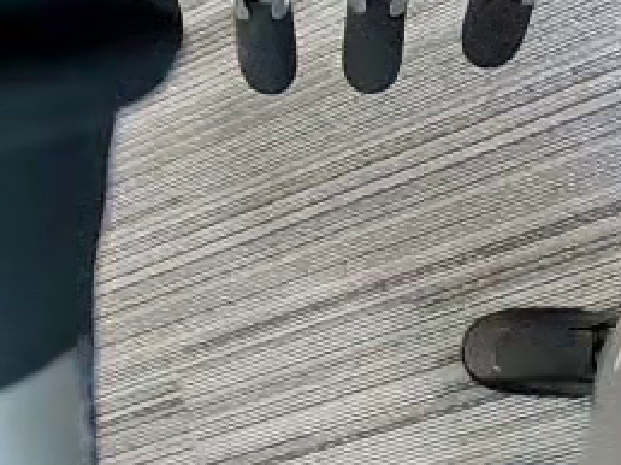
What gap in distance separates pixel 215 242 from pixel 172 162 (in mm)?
75

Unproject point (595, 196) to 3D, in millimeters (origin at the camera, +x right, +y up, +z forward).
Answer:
(190, 24, 480)

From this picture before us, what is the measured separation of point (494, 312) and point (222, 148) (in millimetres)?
239

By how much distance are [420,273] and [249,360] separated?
0.144 metres

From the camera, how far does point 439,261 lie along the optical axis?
0.505 meters

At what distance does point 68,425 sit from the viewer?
0.070 meters

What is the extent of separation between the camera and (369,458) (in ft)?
1.665

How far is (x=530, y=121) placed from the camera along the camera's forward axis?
49.7 centimetres

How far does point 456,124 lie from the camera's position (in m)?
0.512

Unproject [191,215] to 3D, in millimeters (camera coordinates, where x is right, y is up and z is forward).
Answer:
(-93, 13, 569)

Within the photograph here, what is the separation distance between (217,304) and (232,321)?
1.8 centimetres

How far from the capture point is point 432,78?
1.709 feet

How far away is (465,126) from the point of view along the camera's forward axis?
51.0cm

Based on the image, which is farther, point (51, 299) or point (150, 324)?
point (150, 324)

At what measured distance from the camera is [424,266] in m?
0.508

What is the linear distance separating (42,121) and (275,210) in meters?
0.492

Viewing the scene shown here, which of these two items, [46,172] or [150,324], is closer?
[46,172]

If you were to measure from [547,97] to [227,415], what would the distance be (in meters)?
0.325

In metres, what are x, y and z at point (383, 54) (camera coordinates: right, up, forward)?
(0.021, 0.050, 0.207)

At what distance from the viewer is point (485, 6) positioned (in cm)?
17.6
